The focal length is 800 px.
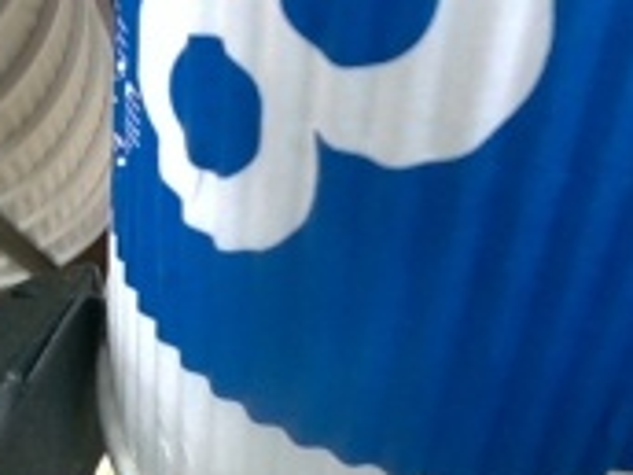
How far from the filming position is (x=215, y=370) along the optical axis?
60mm

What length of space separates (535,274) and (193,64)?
26 millimetres

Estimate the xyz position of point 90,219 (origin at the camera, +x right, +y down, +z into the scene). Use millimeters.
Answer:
(-56, -4, 198)

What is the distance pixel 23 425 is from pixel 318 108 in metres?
0.041

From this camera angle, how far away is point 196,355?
0.061m

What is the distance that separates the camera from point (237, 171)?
5.3cm

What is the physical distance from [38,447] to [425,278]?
0.142ft

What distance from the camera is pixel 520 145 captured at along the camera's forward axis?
0.046 metres

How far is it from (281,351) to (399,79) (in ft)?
0.070

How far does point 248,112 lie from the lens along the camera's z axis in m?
0.051

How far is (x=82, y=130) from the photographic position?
172mm

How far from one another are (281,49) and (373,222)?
12 millimetres

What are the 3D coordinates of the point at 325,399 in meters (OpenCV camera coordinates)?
(0.001, 0.012, 0.057)

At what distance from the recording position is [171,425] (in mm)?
67

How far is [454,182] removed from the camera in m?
0.048

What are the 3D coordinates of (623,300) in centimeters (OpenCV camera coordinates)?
(2.0, 0.4, 5.2)

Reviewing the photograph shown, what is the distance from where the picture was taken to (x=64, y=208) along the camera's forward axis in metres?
0.183
